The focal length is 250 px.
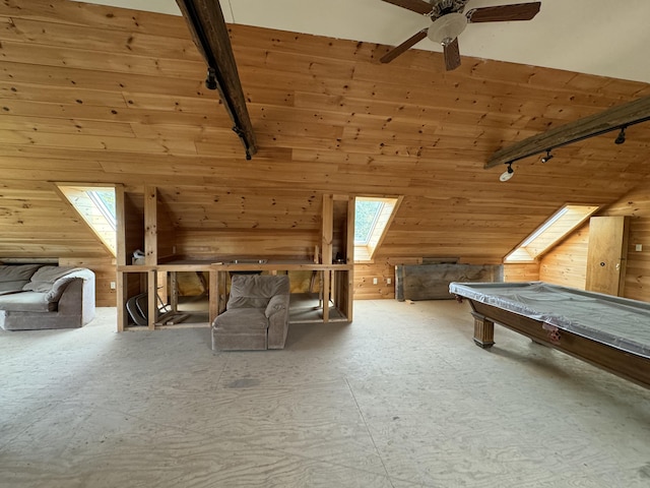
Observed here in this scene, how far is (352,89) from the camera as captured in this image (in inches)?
96.0

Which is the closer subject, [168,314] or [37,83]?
[37,83]

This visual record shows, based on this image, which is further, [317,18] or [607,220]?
[607,220]

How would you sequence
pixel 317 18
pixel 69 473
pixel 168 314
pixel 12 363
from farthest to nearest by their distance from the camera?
1. pixel 168 314
2. pixel 12 363
3. pixel 317 18
4. pixel 69 473

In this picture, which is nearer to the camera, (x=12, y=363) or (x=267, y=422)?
(x=267, y=422)

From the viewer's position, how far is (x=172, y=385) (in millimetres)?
2197

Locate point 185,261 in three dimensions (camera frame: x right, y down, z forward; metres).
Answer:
(-2.24, 0.29, 4.01)

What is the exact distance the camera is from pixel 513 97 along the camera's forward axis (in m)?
2.61

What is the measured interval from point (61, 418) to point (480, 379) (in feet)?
11.2

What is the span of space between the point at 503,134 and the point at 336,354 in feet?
10.8

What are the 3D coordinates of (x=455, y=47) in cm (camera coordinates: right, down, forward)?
(88, -133, 169)

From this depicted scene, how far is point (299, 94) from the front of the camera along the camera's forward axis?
2445 mm

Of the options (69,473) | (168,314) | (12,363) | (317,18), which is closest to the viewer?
(69,473)

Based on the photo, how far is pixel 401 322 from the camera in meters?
3.86

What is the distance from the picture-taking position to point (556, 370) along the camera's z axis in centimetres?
250

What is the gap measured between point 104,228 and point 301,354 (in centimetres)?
401

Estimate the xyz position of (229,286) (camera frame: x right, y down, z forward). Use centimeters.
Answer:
(-185, 81, 480)

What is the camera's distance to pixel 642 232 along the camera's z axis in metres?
4.16

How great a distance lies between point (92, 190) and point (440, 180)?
5119 millimetres

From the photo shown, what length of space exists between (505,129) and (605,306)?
2.10m

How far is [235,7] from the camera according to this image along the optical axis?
1809 mm

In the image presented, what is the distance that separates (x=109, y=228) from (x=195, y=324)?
237 centimetres

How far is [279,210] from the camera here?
4.03 meters
